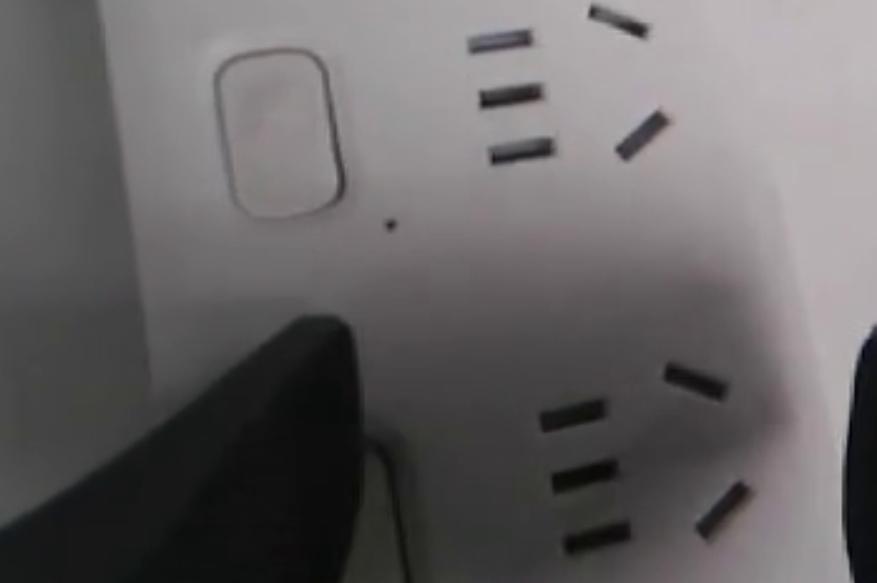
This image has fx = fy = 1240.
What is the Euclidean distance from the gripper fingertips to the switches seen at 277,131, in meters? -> ~0.047 meters
